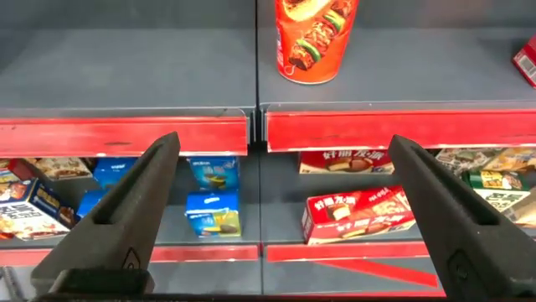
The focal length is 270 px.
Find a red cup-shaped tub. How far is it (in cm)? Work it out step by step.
Location: (314, 38)
Edges: (279, 42), (347, 42)
Size in the image = 347 - 279 = 68 px
Physical size ~ 7.1 cm
Depth = focal length * physical size / size in the image = 270 * 7.1 / 68 = 28.2 cm
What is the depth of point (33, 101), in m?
0.278
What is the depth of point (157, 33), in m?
0.340
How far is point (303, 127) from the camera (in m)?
0.292
